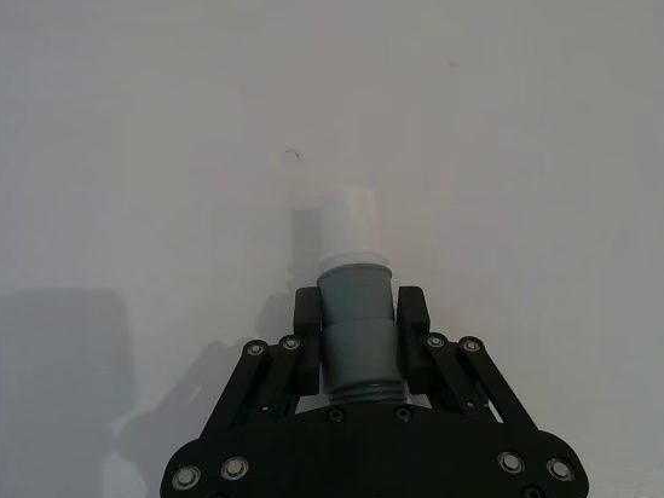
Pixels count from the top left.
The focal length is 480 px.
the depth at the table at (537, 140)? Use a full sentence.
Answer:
The estimated depth of the table at (537, 140) from the camera is 0.202 m.
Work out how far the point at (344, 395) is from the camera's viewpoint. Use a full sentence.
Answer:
Measured from the camera, the point at (344, 395) is 0.141 m away.
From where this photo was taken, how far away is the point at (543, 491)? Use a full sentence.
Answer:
Judging by eye, the point at (543, 491) is 0.092 m from the camera.
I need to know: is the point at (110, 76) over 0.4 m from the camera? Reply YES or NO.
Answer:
NO
